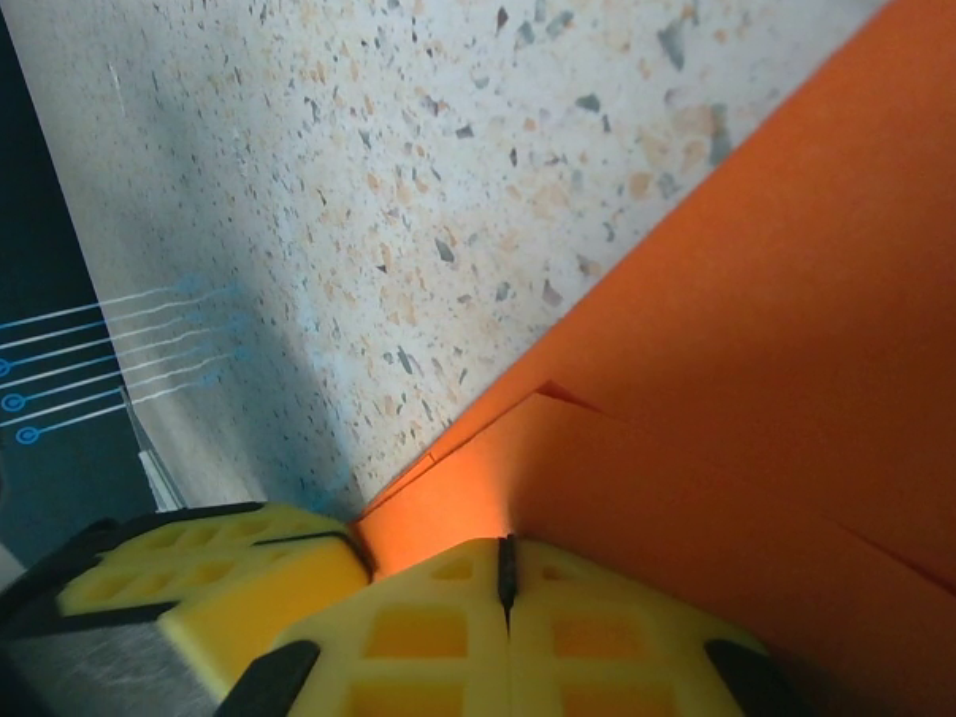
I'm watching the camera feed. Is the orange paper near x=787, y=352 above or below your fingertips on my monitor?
above
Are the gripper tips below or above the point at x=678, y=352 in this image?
below
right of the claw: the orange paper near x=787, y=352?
yep
